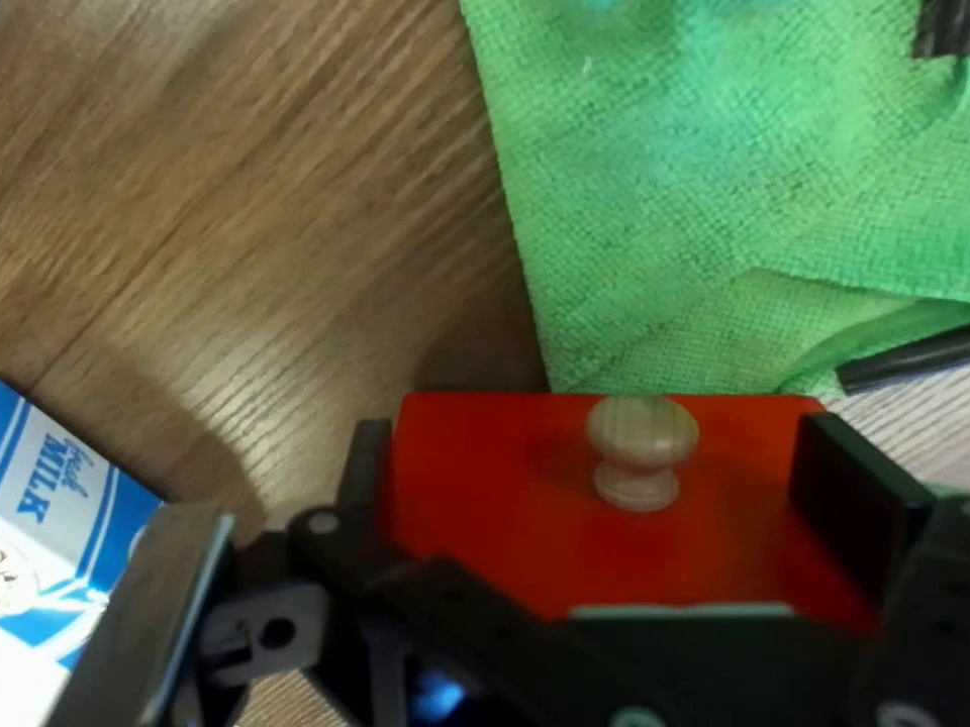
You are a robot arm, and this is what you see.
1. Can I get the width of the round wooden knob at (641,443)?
2.0 cm
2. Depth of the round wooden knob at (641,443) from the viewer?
15.9 cm
